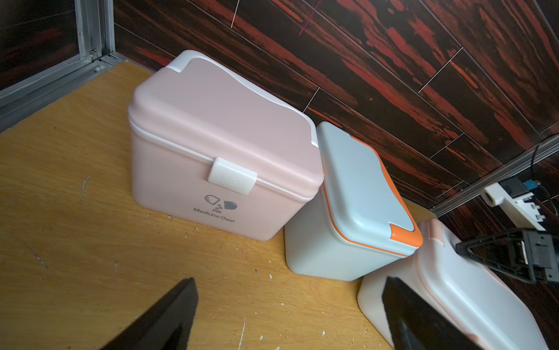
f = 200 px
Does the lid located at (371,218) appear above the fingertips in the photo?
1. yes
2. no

1

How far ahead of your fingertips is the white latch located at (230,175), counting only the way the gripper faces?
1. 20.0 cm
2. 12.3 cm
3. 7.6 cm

2

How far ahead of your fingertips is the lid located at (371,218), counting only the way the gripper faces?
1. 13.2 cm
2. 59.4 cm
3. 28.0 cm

1

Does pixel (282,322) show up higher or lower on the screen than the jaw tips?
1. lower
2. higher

1

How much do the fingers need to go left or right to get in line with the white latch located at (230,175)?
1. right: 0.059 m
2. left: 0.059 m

2

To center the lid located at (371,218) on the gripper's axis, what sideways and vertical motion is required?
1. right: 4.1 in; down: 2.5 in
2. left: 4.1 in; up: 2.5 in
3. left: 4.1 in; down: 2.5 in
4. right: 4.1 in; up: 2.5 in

1

